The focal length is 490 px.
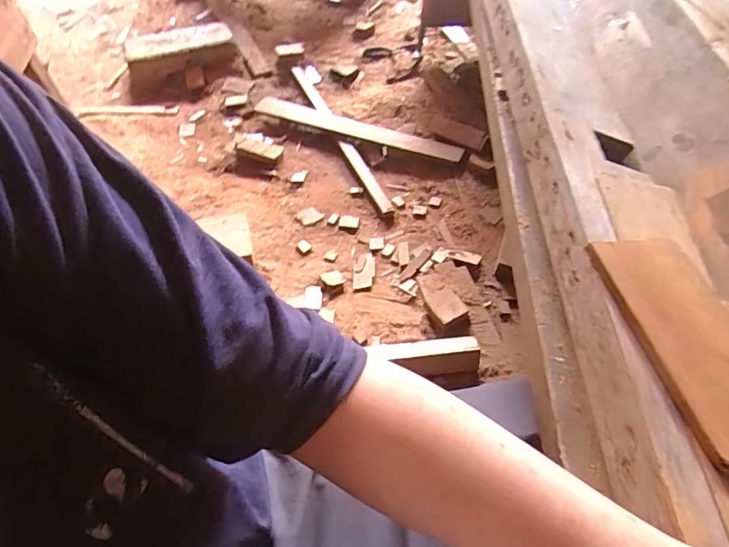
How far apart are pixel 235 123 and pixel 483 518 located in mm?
1163

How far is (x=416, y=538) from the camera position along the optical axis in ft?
1.430

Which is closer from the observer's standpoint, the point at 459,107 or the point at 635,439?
the point at 635,439

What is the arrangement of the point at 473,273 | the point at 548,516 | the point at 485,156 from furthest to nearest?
the point at 485,156 > the point at 473,273 > the point at 548,516

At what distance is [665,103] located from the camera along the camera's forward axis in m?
0.607

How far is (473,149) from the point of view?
1033 mm

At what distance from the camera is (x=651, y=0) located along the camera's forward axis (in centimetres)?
66.8

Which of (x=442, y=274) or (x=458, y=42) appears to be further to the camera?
(x=458, y=42)

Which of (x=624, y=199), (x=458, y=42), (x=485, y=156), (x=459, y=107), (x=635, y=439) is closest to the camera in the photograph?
(x=635, y=439)

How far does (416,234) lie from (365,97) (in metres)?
0.457

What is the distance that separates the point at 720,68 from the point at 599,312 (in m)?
0.364

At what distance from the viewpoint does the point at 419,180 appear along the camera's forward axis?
3.394 feet

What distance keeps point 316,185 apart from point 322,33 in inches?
30.07

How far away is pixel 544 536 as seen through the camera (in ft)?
0.866

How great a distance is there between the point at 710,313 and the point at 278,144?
898mm

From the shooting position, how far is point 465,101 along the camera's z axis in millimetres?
1126

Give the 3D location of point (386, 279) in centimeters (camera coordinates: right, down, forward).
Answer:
(4.0, 1.1, 88.9)

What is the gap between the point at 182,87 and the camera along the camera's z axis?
4.374ft

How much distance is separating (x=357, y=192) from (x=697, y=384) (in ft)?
2.427

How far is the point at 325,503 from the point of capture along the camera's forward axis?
1.437 ft

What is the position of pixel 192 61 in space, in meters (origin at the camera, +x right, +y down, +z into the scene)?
(-0.460, -0.568, 1.314)

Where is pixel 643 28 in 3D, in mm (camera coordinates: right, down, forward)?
(379, -333, 667)
